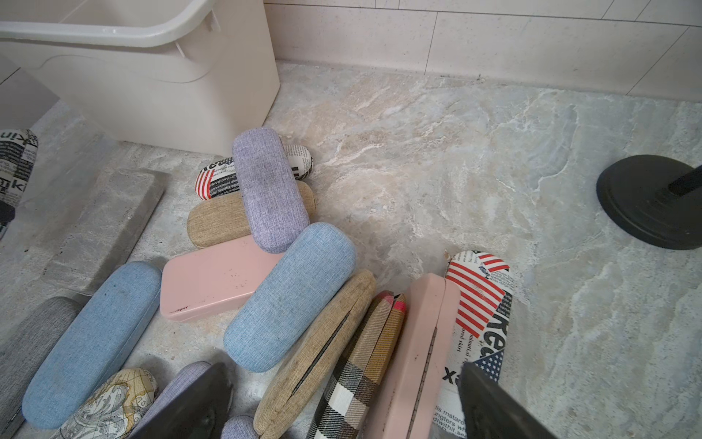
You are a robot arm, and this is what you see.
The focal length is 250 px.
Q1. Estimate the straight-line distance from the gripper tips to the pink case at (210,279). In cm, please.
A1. 23.1 centimeters.

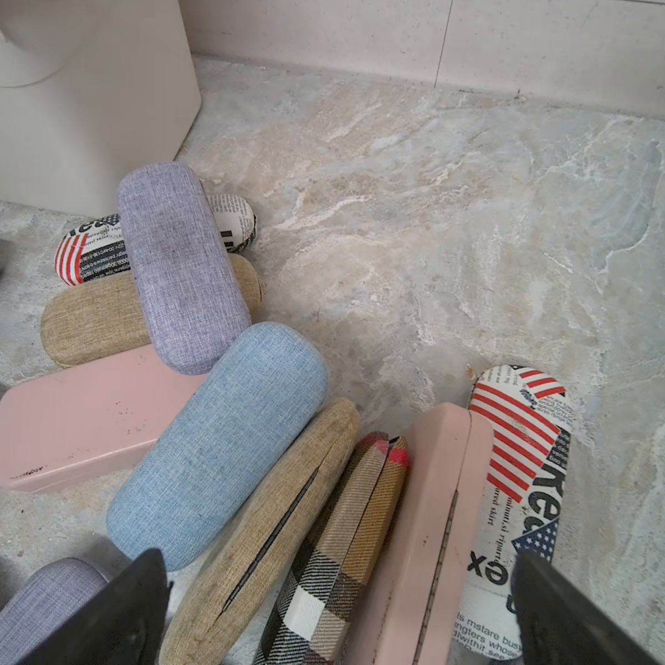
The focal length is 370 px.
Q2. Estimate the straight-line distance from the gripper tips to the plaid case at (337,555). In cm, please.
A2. 9.8 centimeters.

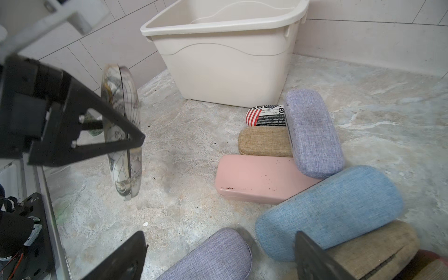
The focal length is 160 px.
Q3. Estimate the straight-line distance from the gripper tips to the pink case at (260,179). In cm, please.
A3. 16.8 centimeters.

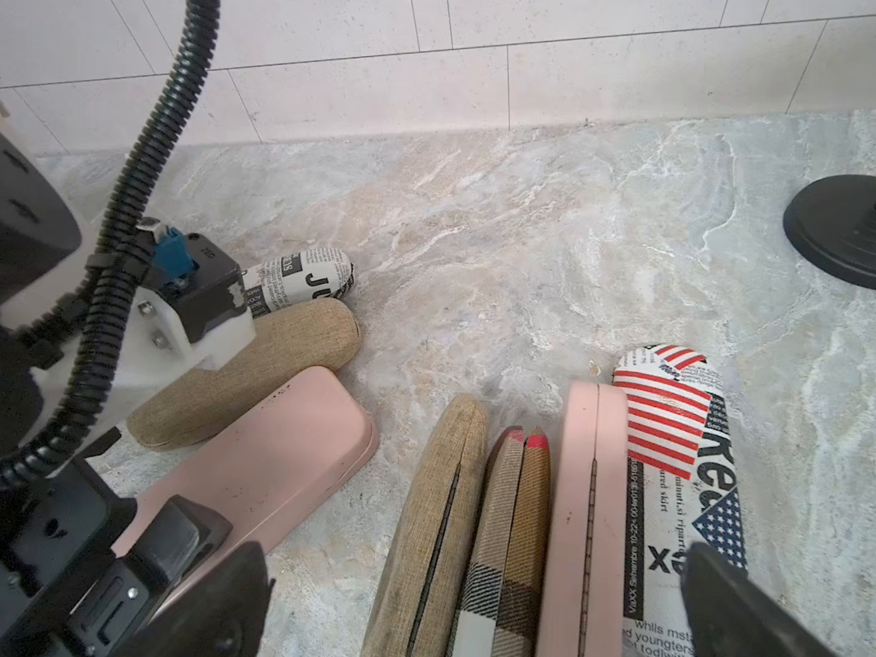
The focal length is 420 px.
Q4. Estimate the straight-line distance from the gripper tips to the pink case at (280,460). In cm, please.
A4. 19.9 centimeters.

